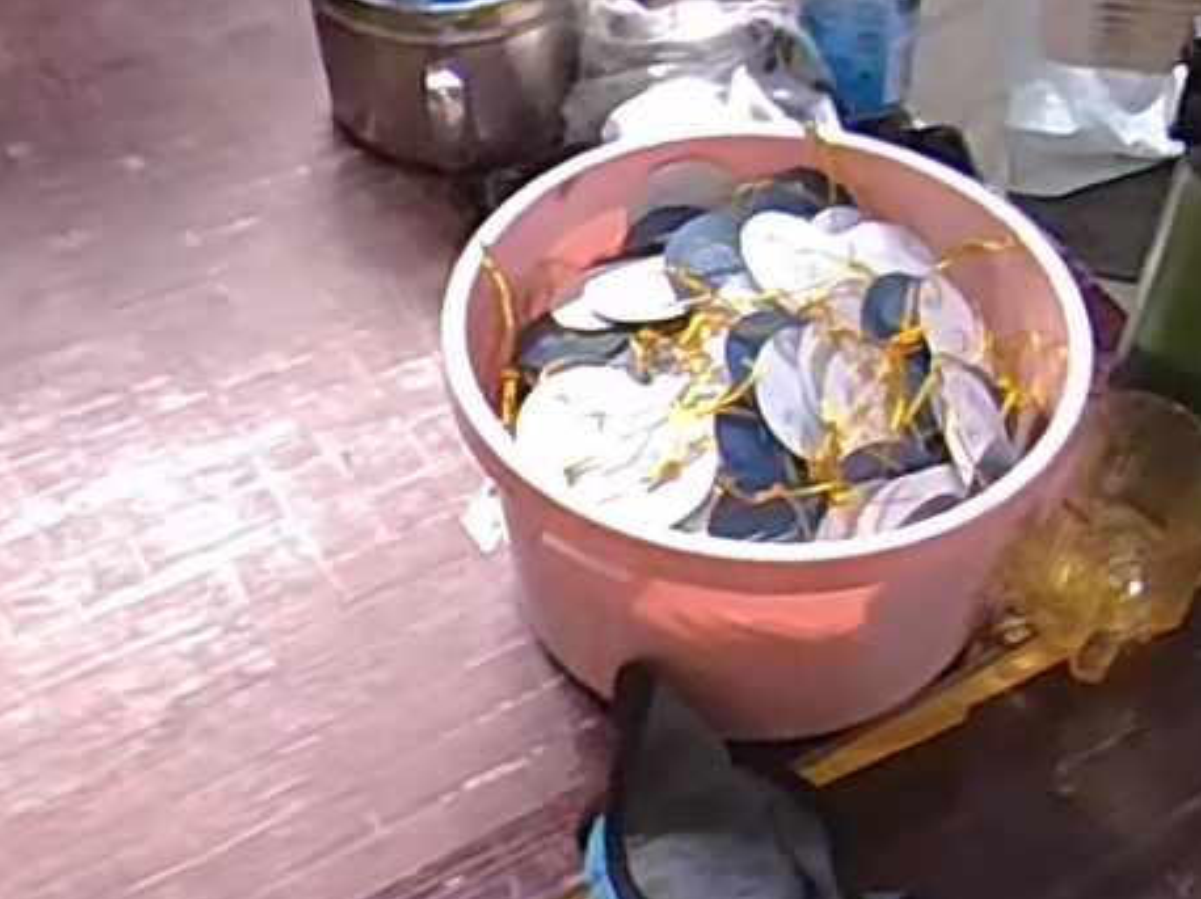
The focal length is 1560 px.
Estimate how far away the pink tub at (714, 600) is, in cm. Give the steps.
Opposite edges: (445, 386), (1095, 386)
Real span: about 23.9 cm
Span in the image = 1095 - 445 = 650 px
Depth = focal length * real span / span in the image = 1560 * 23.9 / 650 = 57.4 cm
